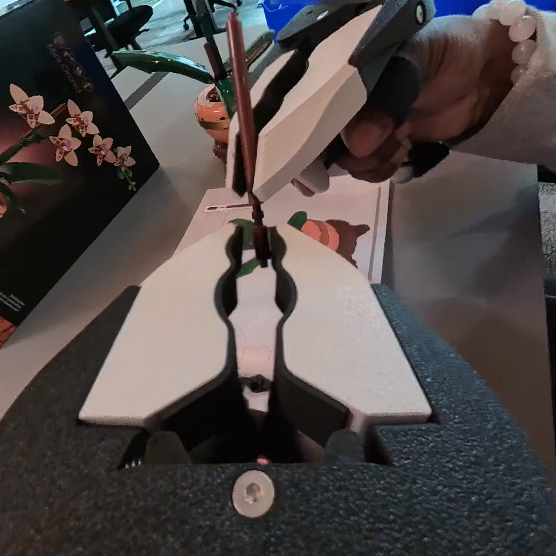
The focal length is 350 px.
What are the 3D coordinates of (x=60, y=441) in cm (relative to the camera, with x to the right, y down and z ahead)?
(-3.8, 2.8, 6.0)

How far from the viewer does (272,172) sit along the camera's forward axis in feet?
0.388

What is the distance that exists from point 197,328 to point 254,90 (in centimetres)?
12.3

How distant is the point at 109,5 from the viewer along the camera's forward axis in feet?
7.947

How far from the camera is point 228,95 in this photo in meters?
0.288

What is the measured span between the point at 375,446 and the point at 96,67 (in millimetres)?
400

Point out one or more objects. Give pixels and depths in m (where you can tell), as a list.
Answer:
- bead bracelet [518, 33]
- long reddish-brown stem rod [242, 105]: 0.119 m
- grey table [469, 240]: 0.240 m
- open instruction booklet [333, 209]: 0.290 m

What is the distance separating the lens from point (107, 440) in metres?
0.061

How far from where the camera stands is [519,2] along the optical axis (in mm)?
164

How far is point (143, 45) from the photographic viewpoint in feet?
11.817

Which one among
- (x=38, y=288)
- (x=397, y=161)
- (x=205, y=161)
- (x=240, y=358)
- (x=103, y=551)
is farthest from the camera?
(x=205, y=161)

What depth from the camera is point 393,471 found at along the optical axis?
0.056m

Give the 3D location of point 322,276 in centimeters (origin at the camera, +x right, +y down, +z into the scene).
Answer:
(1.2, -0.1, 9.9)

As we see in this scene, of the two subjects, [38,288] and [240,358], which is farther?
[38,288]

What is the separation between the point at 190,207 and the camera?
1.139 ft

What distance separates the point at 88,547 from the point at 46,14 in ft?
1.267

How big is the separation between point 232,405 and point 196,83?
621 millimetres
